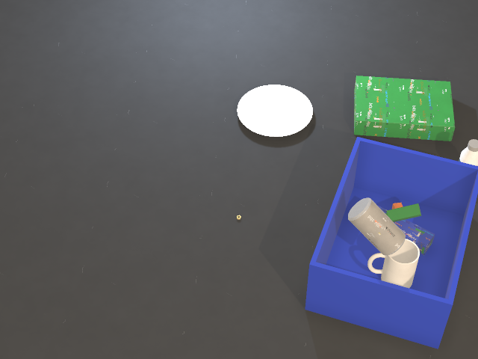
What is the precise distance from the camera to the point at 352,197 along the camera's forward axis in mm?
2102

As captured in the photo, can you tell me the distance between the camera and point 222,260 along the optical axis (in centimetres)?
197.6

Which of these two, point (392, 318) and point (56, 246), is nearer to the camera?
point (392, 318)

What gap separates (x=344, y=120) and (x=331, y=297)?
637 mm

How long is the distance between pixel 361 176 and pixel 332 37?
0.611m

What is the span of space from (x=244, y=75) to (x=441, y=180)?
69.4cm

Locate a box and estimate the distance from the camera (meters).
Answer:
(403, 108), 2.243 meters

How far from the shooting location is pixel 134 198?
210.6 cm

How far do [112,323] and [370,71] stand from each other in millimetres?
1075

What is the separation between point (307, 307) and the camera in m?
1.873

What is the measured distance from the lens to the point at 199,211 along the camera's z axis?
2.077m

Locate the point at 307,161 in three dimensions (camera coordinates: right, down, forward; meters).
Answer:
(0.178, -0.048, 2.190)

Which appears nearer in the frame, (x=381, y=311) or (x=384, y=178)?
(x=381, y=311)

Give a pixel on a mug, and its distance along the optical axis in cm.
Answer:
(398, 269), 185.1 cm

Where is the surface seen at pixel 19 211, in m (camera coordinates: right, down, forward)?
(-0.543, 0.079, 2.079)

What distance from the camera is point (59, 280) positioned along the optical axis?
193.9 cm

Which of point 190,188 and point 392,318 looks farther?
point 190,188

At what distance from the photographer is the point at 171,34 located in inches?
100.13

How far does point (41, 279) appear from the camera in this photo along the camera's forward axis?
6.370 ft
